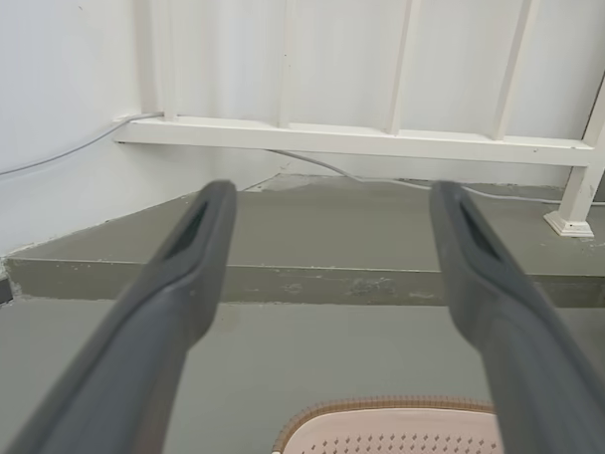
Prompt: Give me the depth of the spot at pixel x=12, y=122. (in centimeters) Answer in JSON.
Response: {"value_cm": 65.7}

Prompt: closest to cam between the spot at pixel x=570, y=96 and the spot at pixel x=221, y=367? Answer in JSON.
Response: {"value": "spot at pixel x=221, y=367"}

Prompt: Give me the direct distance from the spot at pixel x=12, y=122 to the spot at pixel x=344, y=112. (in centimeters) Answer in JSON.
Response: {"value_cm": 62.9}

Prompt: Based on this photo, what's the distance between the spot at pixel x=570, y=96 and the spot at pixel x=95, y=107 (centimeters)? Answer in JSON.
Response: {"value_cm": 92.5}

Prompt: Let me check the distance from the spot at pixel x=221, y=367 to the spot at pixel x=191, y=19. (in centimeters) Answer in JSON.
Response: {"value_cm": 54.7}

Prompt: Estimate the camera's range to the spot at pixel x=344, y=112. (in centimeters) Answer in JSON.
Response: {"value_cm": 104.0}

